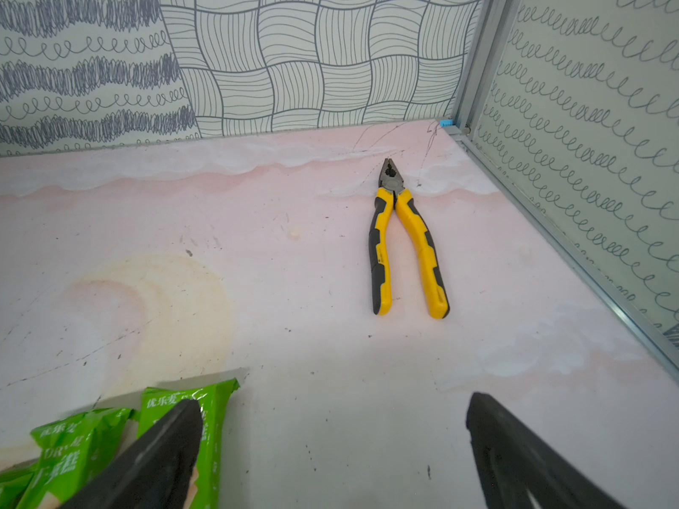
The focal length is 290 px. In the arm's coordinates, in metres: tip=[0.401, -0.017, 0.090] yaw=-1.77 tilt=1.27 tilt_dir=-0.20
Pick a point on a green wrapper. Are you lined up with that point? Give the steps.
Green wrapper: pixel (73, 454)
Going straight down, the gripper lands at: (331, 467)
Error right in the picture ≈ -0.116 m
Error up in the picture ≈ -0.003 m
Picture right, in the arm's axes = (cos(yaw), sin(yaw)) = (cos(-1.77), sin(-1.77)) = (-0.198, -0.980)
Picture up, in the arm's axes = (-sin(yaw), cos(yaw)) = (0.980, -0.198)
Move = error right × picture right + error up × picture up = -0.116 × (-0.198, -0.980) + (-0.003) × (0.980, -0.198) = (0.020, 0.114) m
New position = tip + move = (0.401, -0.017) + (0.020, 0.114) = (0.421, 0.097) m
Length of the move = √(0.020² + 0.114²) = 0.116 m
Lined up (within 0.02 m)? 0.116 ≥ 0.02, so no
